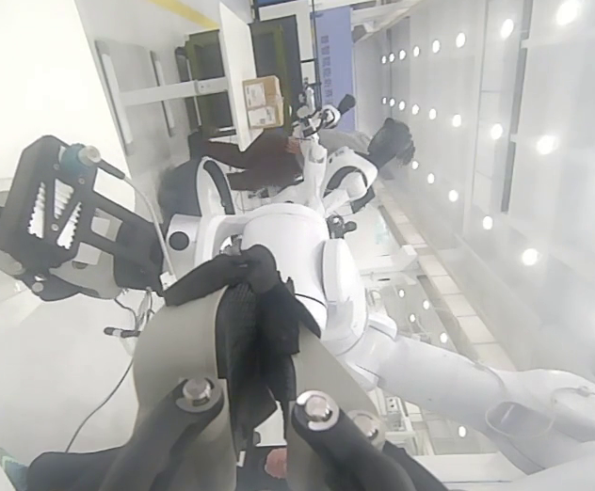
A string stretched from the point at 556,99 to the point at 474,234 would measure 1.9 meters.
Out of the point at 503,21 and the point at 556,99, closest to the camera is the point at 556,99.
The point at 555,251 is at a depth of 5.0 meters.
The point at 474,234 is at a depth of 6.3 meters.
The depth of the point at 458,66 is 6.5 meters.
In camera coordinates, the point at 558,197 has a depth of 5.0 meters.
